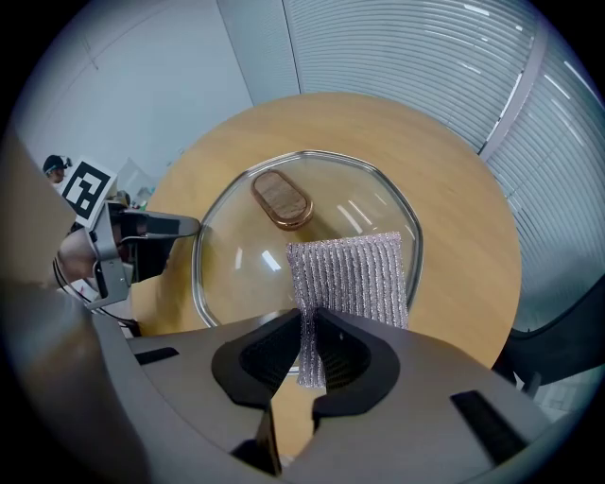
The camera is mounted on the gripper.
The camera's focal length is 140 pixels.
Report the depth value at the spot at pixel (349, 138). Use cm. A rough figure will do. 25cm.
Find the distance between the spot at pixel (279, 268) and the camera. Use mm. 159mm.
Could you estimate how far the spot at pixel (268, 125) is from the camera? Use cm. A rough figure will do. 33cm.
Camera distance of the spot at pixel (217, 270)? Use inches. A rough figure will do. 7in.
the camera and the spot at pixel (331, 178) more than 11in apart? No.
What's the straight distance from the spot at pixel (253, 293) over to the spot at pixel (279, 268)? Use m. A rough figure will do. 0.04m.
